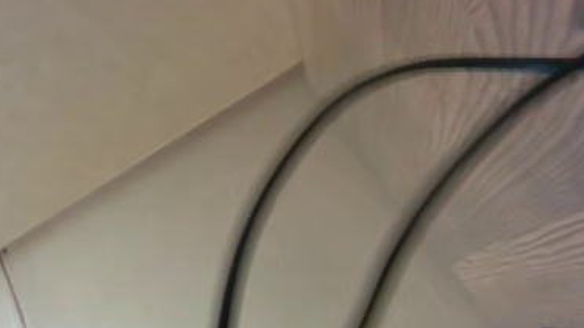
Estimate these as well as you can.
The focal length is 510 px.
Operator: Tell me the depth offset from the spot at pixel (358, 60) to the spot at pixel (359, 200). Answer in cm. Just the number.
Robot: 29.0
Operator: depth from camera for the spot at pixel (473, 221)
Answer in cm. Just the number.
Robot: 53.0
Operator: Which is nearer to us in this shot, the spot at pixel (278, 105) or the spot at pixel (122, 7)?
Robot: spot at pixel (122, 7)
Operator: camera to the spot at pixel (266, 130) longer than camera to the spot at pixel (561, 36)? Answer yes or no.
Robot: yes
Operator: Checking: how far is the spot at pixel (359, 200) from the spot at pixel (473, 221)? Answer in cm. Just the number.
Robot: 31.5
